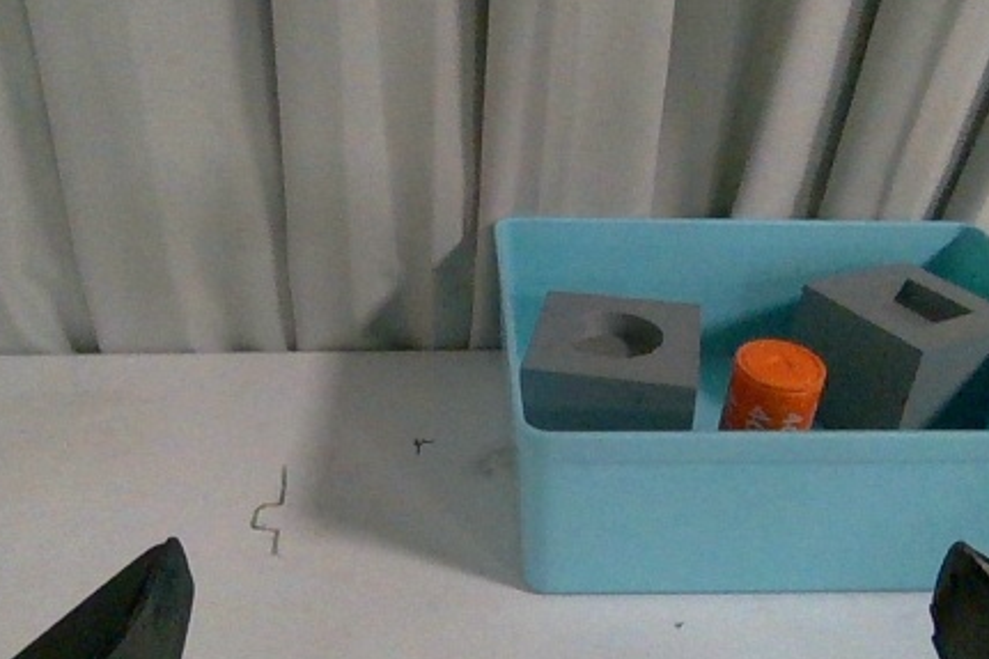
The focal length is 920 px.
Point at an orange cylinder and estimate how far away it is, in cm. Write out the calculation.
Location: (774, 391)
Edge pixels: (730, 383), (822, 387)
Size in pixels = √((822 - 730)² + (387 - 383)²) = 92 px
Actual size ≈ 4.5 cm
Distance from the camera = focal length × actual size / size in pixels = 920 × 4.5 / 92 = 45.0 cm
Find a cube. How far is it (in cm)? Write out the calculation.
Location: (611, 363)
Edge pixels: (526, 359), (698, 366)
Size in pixels = √((698 - 526)² + (366 - 359)²) = 172 px
Actual size ≈ 8.6 cm
Distance from the camera = focal length × actual size / size in pixels = 920 × 8.6 / 172 = 46.0 cm
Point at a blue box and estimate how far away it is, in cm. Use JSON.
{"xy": [744, 520], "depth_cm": 41.4}
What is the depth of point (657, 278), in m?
0.604
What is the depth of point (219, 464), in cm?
53.0
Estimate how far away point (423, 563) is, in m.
0.464
